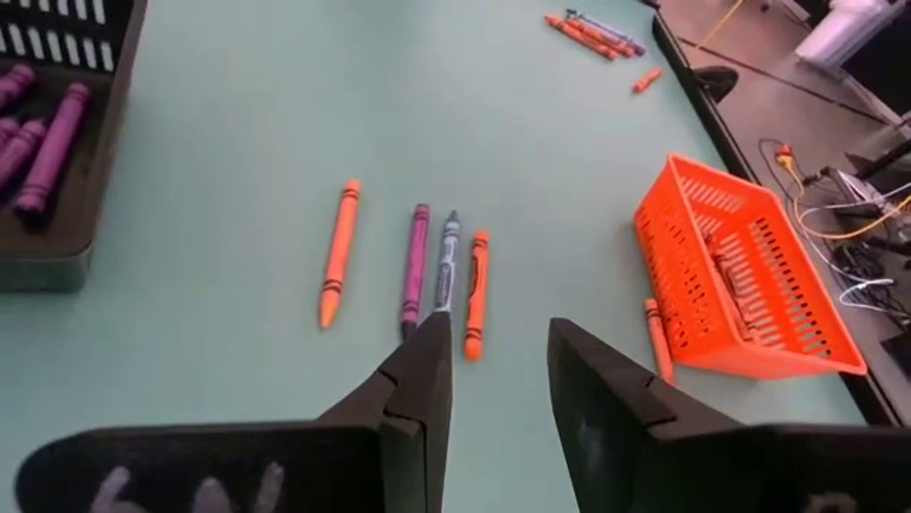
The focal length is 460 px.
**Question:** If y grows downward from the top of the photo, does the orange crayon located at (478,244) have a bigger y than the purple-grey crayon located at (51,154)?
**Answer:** Yes

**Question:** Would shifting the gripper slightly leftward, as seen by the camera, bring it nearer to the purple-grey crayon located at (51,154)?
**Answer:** Yes

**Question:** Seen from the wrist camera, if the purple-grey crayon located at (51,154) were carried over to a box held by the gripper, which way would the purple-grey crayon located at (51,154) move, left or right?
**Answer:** Right

